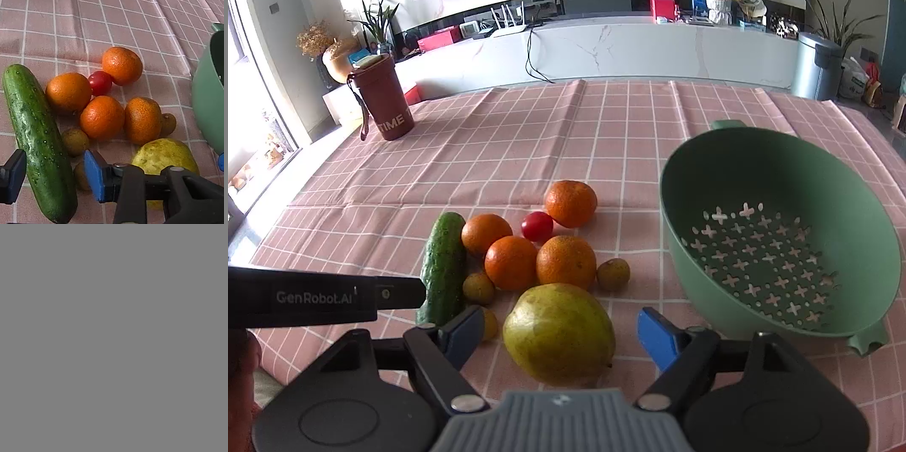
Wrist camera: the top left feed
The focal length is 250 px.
- is the red tomato @ column 99, row 82 closer than 50 cm to the camera
Answer yes or no.
= Yes
- What is the direct line distance between the yellow-green pear @ column 163, row 160 and the green cucumber @ column 39, row 139? Measure in cm.
= 10.0
- Give the depth of the spot at column 15, row 73 relative to the camera. Measure in cm.
= 21.6
- Tell me how far it is between the red tomato @ column 99, row 82 and the spot at column 180, row 86. Measure in cm.
= 12.9
